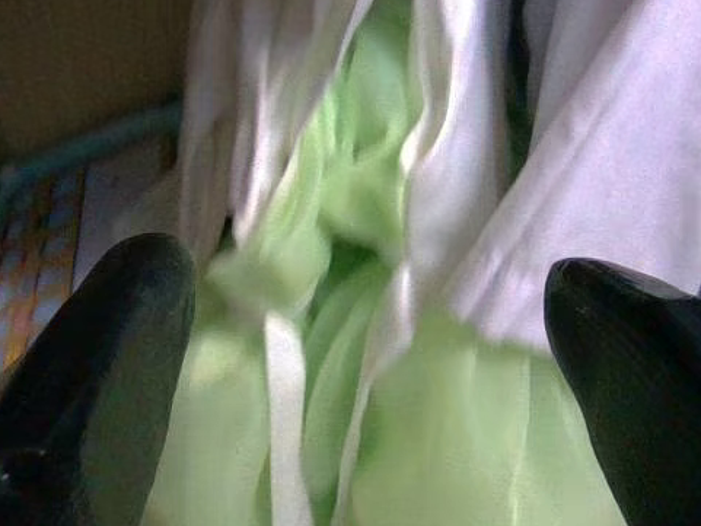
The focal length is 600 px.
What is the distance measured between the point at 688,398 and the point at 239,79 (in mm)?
214

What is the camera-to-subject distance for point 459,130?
0.23 metres

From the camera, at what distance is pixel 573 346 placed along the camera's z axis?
9.7cm

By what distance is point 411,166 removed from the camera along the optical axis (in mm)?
232

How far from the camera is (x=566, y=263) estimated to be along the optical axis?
102 mm

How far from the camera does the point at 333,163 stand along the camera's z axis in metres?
0.24

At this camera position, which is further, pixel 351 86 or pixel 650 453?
pixel 351 86

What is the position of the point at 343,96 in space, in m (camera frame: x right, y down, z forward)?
(-0.003, -0.065, 0.229)

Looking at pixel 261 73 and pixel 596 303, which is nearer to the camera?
pixel 596 303

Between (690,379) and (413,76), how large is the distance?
0.607 ft

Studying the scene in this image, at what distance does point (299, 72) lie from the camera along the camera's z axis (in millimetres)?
224

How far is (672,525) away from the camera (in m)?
0.07

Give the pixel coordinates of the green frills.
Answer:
(446,443)

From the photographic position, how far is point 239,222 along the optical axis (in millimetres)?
247

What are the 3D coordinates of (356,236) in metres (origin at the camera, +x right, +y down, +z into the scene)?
(0.002, -0.011, 0.254)

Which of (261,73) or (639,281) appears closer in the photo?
(639,281)

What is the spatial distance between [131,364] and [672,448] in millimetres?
65

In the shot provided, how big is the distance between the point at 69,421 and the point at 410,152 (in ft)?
0.62
